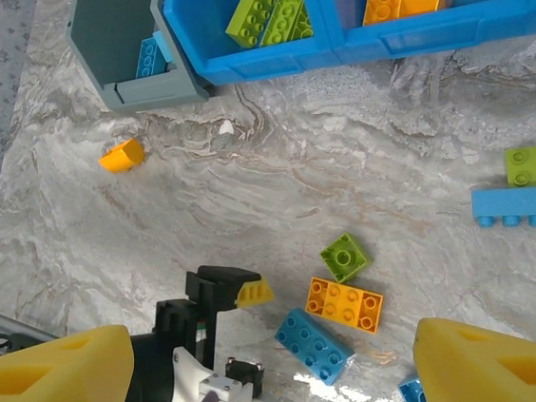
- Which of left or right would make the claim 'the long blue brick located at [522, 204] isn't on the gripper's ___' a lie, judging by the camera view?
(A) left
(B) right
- B
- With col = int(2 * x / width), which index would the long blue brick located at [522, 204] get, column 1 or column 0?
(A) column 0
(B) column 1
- B
